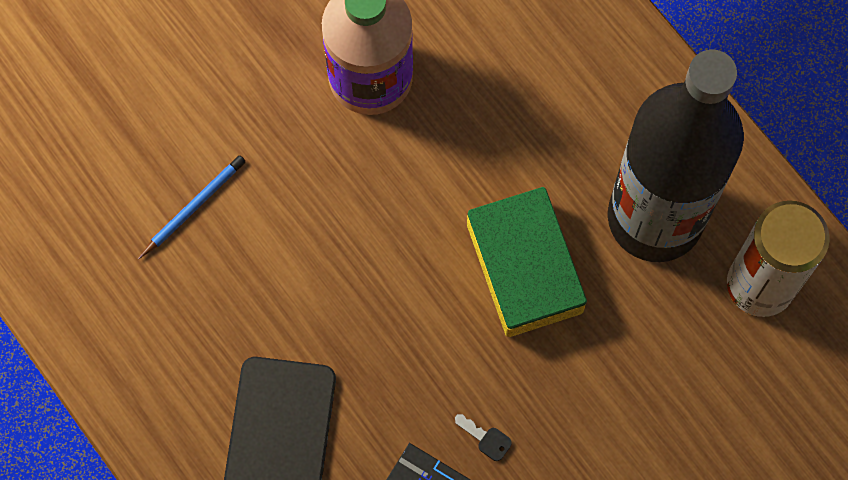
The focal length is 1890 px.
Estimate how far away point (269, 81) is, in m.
1.502
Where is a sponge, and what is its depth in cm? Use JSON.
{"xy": [526, 262], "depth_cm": 142.5}
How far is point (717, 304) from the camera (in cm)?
144.9
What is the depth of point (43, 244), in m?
1.463
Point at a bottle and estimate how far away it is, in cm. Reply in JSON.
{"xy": [368, 53], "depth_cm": 138.8}
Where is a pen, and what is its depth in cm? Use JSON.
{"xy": [194, 204], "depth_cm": 146.4}
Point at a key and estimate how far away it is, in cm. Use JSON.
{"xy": [486, 438], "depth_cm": 141.5}
